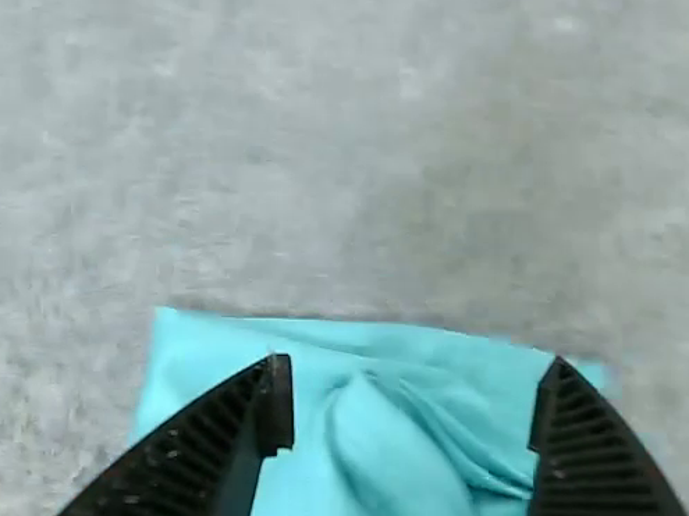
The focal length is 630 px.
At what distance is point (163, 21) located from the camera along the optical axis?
258 mm

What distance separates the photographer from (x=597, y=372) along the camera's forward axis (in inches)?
10.13

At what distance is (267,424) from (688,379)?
0.213 m

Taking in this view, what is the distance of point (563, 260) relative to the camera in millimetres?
265

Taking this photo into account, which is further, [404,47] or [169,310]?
[404,47]

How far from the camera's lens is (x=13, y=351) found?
22.6cm

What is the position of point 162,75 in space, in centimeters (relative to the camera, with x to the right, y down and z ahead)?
(-7.3, -7.3, 25.3)

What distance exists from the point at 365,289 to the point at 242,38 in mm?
116

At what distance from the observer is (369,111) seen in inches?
10.40

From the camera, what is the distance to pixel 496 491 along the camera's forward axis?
23.3 cm

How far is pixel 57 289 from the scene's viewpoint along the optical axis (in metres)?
0.232

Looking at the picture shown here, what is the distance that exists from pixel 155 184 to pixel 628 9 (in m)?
0.222

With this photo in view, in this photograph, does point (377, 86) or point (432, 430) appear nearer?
point (432, 430)

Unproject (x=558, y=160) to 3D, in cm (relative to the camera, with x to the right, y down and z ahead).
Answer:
(9.0, -4.1, 27.3)

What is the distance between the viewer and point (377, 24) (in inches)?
10.74

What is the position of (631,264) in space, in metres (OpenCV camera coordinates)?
(0.119, 0.003, 0.269)

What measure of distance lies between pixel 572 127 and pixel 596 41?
43mm

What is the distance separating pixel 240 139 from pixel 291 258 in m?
0.052

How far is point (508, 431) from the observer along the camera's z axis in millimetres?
239

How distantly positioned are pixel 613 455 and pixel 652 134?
22.4 centimetres
